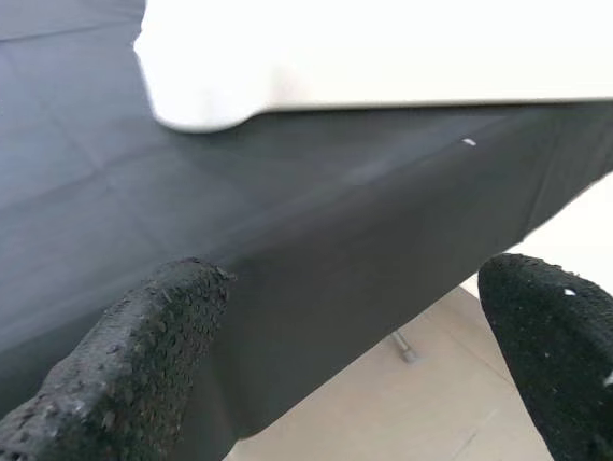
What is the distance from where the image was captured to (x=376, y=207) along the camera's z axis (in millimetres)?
194

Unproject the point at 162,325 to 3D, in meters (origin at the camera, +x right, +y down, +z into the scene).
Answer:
(-0.023, 0.015, 0.070)

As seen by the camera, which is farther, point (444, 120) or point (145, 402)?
point (444, 120)

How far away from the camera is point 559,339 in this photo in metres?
0.071

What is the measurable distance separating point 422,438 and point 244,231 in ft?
2.572

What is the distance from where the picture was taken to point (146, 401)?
0.210ft

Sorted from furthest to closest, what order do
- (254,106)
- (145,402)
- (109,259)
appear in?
(254,106) > (109,259) > (145,402)

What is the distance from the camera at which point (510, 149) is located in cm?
24.5

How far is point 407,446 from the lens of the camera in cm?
79.1

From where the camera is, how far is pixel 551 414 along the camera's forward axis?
7.3 centimetres

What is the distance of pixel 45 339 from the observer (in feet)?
0.422

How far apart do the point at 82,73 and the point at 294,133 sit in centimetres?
12.7

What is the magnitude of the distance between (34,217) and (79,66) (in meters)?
0.132

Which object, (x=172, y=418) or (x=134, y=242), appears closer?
(x=172, y=418)

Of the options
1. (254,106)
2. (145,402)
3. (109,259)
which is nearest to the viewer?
(145,402)

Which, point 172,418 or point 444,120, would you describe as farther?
point 444,120

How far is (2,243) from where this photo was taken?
148 mm

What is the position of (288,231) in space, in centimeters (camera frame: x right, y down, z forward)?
(-0.7, 0.0, 16.9)

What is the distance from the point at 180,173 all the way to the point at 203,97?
0.123 feet

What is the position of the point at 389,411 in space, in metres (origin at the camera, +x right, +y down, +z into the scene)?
(0.160, 0.348, 0.830)

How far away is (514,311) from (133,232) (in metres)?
0.126

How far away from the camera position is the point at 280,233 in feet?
0.548
